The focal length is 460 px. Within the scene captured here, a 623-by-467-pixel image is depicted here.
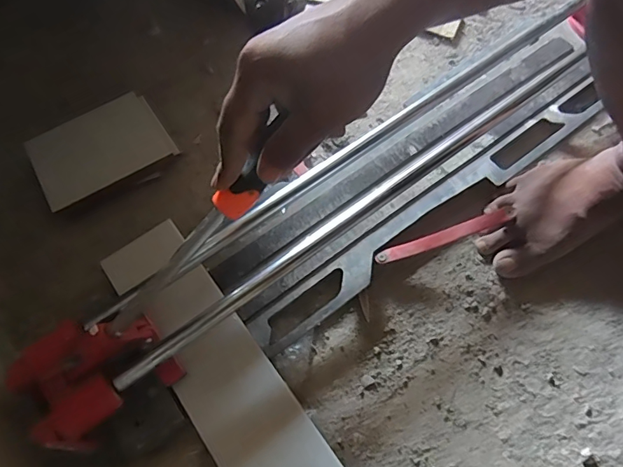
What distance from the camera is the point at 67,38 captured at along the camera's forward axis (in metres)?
0.657

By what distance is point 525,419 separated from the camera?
42.3 cm

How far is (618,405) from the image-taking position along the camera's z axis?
43.1 cm

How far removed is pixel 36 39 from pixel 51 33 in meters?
0.026

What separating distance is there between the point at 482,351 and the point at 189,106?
436mm

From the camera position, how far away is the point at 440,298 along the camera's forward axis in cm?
47.0

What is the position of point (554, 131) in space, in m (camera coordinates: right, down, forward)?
(0.280, -0.118, 0.545)

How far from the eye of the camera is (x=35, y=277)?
0.470 metres

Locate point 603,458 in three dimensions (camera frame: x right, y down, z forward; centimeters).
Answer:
(25.3, 19.6, 41.2)

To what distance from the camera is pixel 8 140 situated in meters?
0.564

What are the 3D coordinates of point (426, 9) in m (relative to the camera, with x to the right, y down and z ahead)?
(0.063, -0.123, 0.255)

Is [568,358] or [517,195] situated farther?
[517,195]

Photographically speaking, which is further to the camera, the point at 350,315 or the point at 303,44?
the point at 350,315

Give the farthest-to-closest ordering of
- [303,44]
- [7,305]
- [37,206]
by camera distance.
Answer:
[37,206]
[7,305]
[303,44]

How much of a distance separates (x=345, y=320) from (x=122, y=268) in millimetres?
230

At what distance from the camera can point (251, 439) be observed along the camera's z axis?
375 mm

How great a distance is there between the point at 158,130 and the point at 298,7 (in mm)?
239

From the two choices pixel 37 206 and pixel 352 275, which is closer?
pixel 352 275

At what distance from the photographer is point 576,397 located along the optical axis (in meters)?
0.432

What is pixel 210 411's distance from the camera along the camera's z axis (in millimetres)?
380

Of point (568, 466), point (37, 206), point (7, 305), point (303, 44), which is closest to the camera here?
point (303, 44)

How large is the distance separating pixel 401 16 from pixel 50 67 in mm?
595

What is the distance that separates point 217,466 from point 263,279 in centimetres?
15.8
